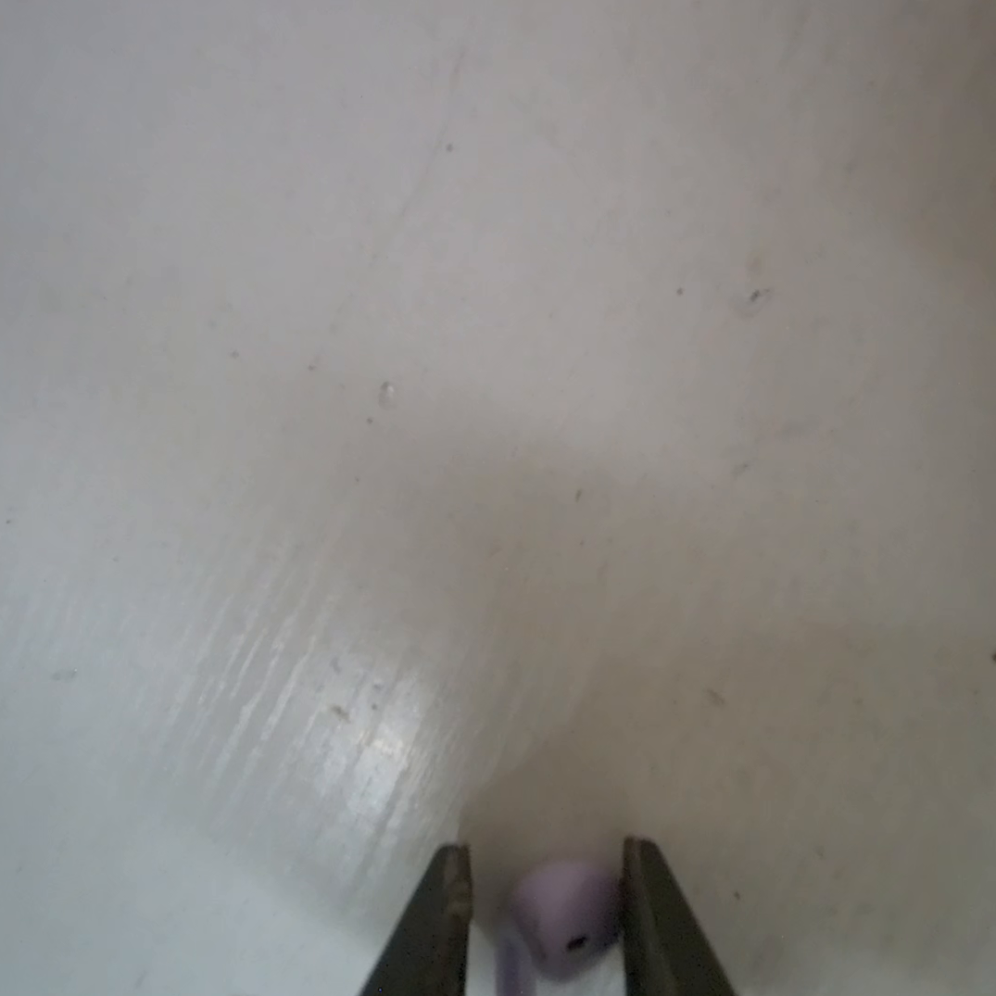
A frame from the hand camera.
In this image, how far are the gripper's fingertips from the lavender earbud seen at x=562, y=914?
~6mm.
